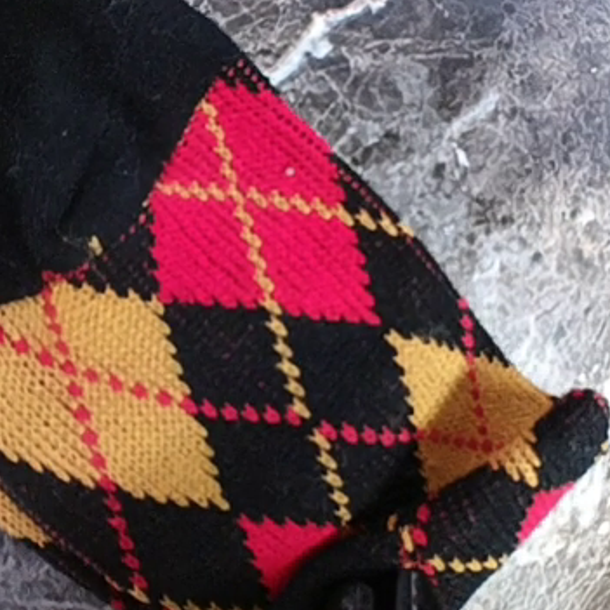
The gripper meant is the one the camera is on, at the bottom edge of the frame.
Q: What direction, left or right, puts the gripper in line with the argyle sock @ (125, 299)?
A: Should be left.
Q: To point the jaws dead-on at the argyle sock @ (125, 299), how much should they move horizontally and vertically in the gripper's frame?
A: Go 3.7 cm left and 5.0 cm up.
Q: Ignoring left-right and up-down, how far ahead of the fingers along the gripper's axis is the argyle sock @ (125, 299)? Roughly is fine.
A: It's 1 centimetre.
